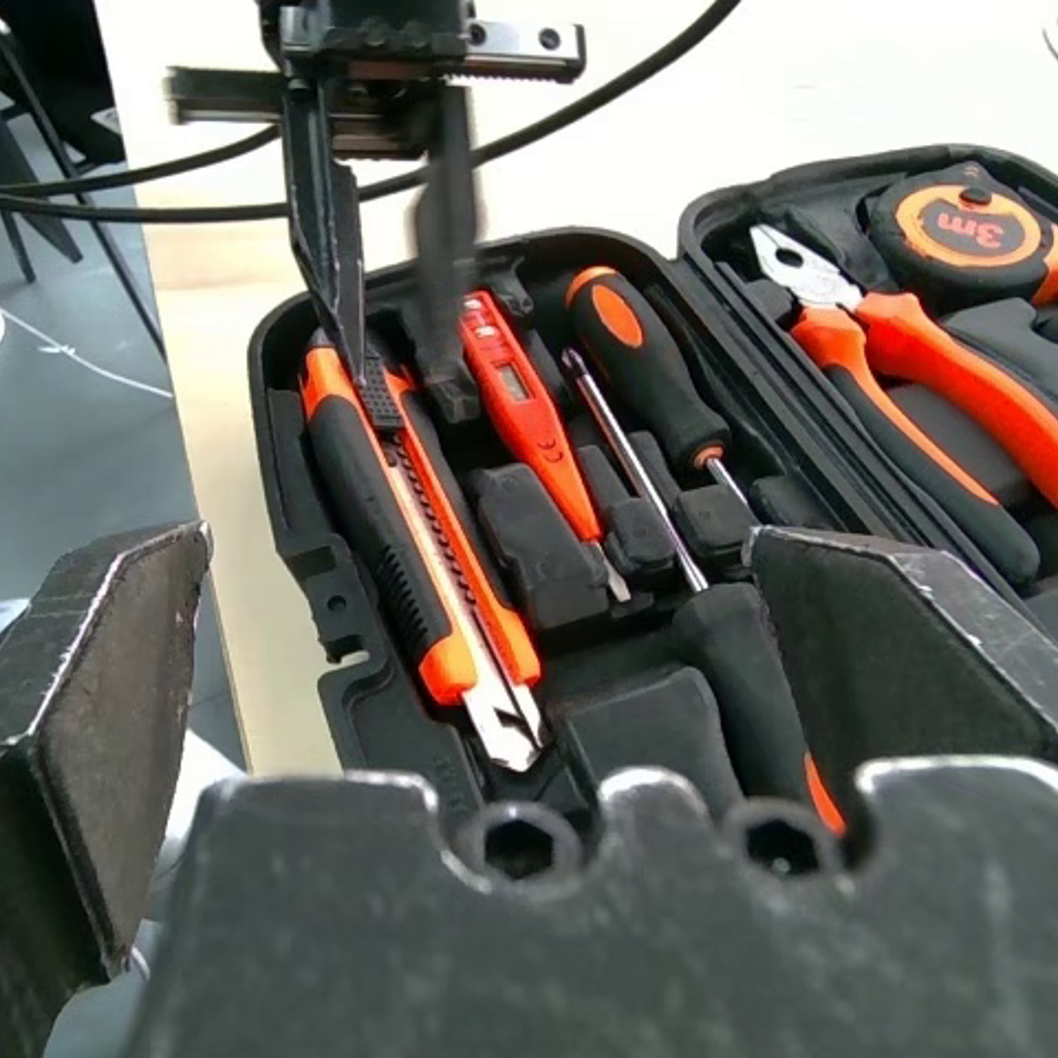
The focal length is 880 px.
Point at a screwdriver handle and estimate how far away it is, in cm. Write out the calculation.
Position in the image: (624, 336)
Edges: (613, 388), (678, 347)
Span in pixels = √((678 − 613)² + (388 − 347)²) = 77 px
Real span ≈ 2.3 cm
Distance = focal length × real span / span in pixels = 880 × 2.3 / 77 = 26.3 cm
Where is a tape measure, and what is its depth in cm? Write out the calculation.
Position in the image: (953, 232)
Edges: (891, 188), (1042, 303)
Span in pixels = √((1042 − 891)² + (303 − 188)²) = 190 px
Real span ≈ 6.2 cm
Distance = focal length × real span / span in pixels = 880 × 6.2 / 190 = 28.7 cm
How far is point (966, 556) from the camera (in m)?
0.210
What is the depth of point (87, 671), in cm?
6.6
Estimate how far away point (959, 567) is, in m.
0.074
